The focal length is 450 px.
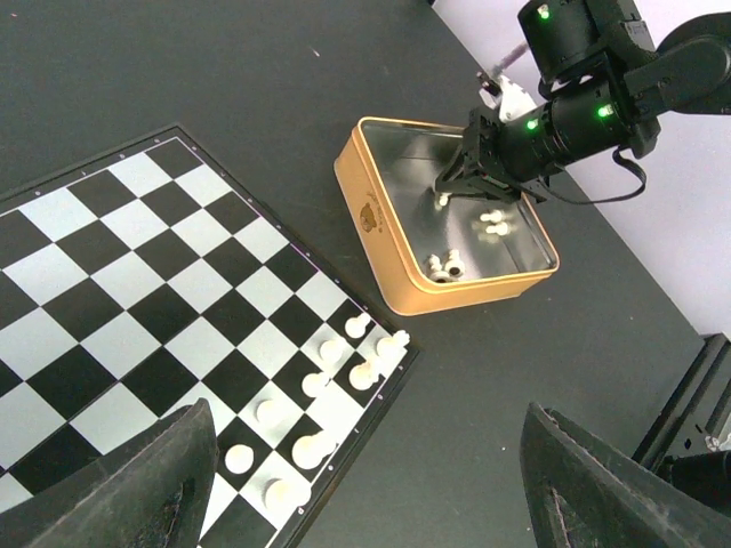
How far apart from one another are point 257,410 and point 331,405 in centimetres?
5.2

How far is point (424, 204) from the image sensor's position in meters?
0.478

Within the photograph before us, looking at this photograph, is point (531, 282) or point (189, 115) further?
point (531, 282)

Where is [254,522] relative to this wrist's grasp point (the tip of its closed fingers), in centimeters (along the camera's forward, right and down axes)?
(15.8, -6.5, 10.7)

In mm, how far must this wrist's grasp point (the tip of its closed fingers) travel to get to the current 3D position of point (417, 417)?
271

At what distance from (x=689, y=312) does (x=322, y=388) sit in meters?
0.616

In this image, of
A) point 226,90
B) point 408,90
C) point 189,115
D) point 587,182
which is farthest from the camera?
point 587,182

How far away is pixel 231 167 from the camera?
39.1cm

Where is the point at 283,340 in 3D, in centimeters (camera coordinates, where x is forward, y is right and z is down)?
(31.7, -5.9, 4.5)

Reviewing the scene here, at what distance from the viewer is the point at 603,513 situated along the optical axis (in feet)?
0.208

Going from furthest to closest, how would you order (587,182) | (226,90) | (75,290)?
(587,182) → (226,90) → (75,290)

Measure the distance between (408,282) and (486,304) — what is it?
0.124m

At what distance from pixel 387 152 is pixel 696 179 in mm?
442

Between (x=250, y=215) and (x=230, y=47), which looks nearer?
(x=250, y=215)

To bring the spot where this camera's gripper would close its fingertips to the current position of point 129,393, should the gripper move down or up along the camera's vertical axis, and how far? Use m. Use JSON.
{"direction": "down", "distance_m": 0.035}

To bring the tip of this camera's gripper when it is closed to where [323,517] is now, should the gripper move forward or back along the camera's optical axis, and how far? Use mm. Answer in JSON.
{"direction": "forward", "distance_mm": 190}

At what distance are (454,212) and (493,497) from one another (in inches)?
11.19

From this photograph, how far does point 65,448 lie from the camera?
0.762ft

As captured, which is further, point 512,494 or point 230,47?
point 230,47

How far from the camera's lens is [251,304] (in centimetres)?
32.0

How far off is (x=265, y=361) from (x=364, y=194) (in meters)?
0.179

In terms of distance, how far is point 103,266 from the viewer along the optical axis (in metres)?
0.286

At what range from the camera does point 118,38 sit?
0.406m

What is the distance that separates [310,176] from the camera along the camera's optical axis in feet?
1.403

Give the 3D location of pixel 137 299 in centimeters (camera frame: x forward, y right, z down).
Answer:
(28.6, -14.8, 1.5)

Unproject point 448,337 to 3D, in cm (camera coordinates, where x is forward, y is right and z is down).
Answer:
(40.8, 7.3, 5.5)

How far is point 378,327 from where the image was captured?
0.360m
